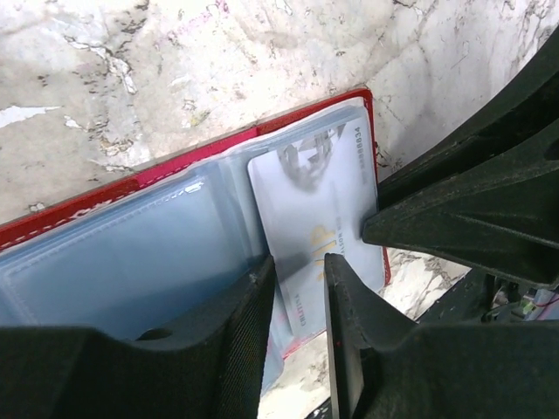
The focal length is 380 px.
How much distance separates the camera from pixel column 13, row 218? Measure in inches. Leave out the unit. 4.0
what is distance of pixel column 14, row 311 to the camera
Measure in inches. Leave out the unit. 4.0
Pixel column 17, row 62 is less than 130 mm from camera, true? yes
